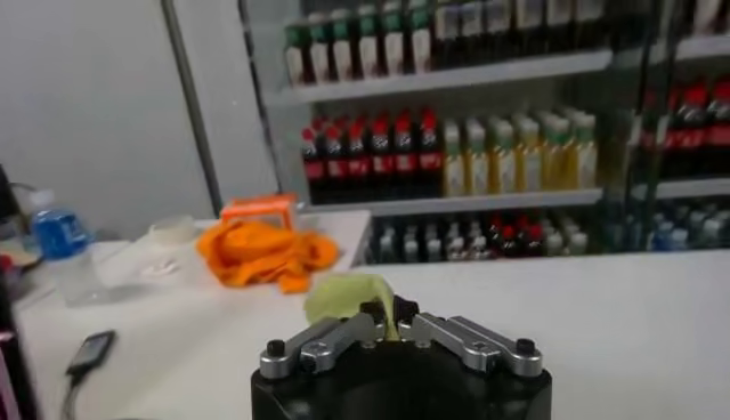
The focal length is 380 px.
additional distance the point at x=476, y=126 beyond the point at x=664, y=110 = 24.3 cm.
additional distance the point at x=188, y=26 beyond the point at x=323, y=135 = 46.7 cm.
depth at the point at x=638, y=224 = 98.2 cm.
